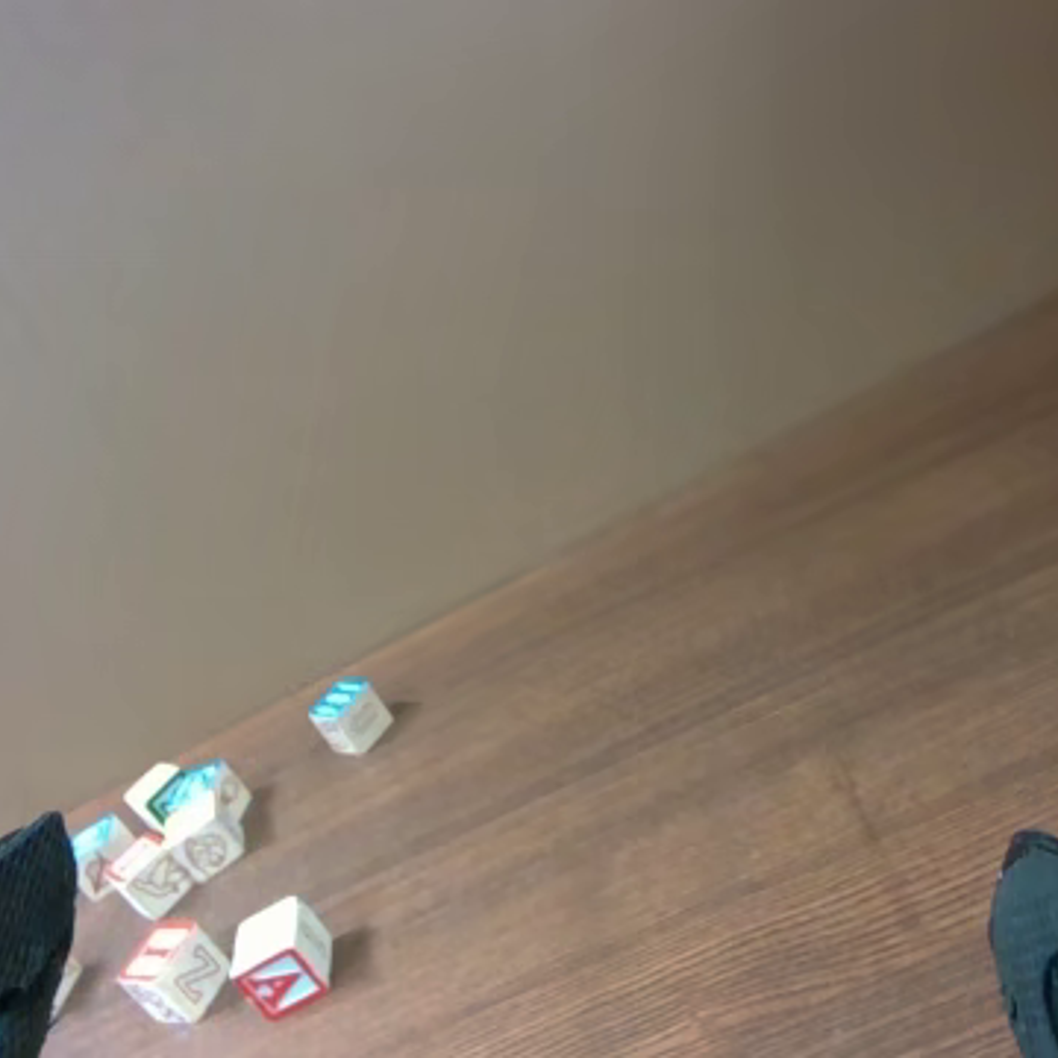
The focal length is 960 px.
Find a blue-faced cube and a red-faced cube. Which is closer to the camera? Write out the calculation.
Blue-faced cube: at (351, 715), depth: about 54.0 cm
Red-faced cube: at (286, 944), depth: about 37.7 cm
Compare the depths: 37.7 < 54.0
Closer: red-faced cube
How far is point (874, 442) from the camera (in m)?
0.557
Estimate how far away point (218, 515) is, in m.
0.616
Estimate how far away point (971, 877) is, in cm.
28.9
